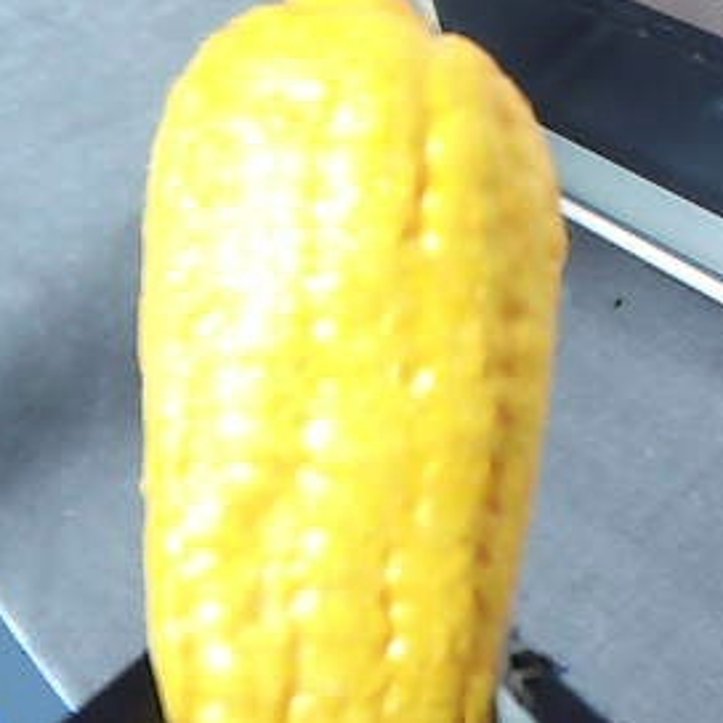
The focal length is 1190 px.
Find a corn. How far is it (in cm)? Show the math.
Position in the image: (354, 229)
Edges: (147, 531), (522, 531)
Span in pixels = 522 - 147 = 375 px
Actual span ~ 3.3 cm
Distance = focal length * actual span / span in pixels = 1190 * 3.3 / 375 = 10.5 cm
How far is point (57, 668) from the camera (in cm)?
45.9
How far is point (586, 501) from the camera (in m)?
0.434
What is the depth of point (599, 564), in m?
0.421
